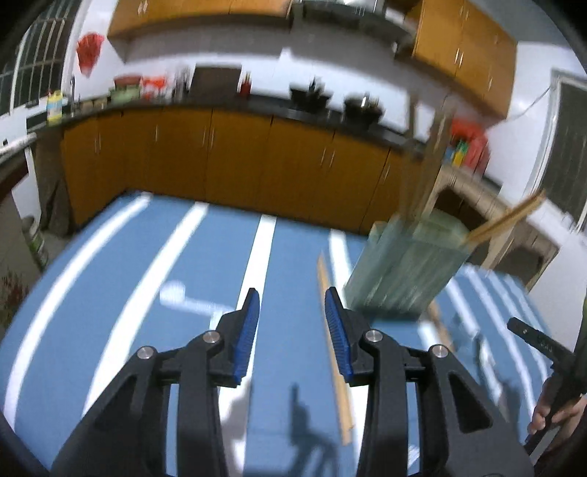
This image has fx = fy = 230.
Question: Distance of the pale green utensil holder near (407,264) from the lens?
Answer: 9.0 inches

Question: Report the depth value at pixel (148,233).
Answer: 12.4 inches

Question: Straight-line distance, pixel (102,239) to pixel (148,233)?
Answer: 3.5 inches

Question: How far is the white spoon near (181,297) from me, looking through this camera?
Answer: 9.7 inches

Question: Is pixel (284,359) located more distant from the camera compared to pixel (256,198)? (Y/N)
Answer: N

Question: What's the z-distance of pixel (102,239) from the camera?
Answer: 10.6 inches

